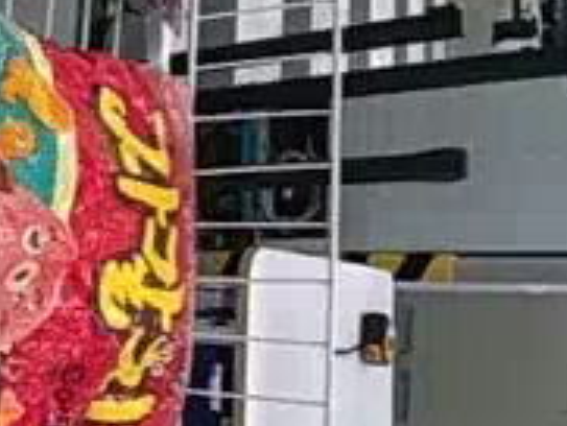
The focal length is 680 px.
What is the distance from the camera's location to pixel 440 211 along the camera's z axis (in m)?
1.96

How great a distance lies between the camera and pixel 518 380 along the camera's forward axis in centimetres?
181.5

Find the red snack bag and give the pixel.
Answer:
[104,249]

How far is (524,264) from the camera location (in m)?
1.88

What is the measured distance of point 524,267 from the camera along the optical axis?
6.163ft

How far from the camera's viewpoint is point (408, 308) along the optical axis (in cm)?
194.6

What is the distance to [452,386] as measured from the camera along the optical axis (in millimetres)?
1877

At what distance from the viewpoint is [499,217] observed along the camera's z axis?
6.226 ft
